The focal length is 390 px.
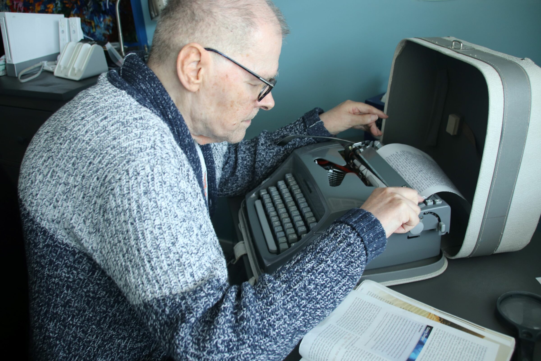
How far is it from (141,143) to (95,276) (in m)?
0.25

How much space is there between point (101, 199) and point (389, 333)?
529 millimetres

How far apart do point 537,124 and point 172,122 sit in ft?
2.33

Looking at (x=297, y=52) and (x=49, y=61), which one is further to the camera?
(x=49, y=61)

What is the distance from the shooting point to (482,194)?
791 millimetres

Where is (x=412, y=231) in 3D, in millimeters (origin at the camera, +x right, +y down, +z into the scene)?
(290, 104, 797)

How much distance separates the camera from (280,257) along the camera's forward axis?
2.67 ft

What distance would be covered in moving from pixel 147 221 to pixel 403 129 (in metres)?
0.90

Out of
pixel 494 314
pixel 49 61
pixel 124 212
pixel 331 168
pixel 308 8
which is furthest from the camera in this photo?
pixel 49 61

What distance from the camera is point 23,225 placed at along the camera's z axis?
0.71 meters

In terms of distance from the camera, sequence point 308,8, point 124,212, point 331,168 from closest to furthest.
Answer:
point 124,212 < point 331,168 < point 308,8

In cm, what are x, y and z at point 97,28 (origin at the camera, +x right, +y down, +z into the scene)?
(-84, -74, 190)

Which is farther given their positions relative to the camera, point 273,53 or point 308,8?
point 308,8

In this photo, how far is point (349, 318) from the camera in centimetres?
71

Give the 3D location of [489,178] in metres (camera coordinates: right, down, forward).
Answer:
(0.44, 0.00, 0.78)

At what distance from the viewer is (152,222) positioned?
58 centimetres

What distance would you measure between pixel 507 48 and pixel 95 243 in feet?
4.86

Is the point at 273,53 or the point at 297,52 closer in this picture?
the point at 273,53

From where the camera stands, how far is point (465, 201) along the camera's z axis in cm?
87

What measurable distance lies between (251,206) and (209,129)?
28 cm

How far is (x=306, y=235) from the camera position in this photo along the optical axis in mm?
821

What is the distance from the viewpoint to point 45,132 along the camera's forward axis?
0.74m

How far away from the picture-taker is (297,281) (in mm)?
665
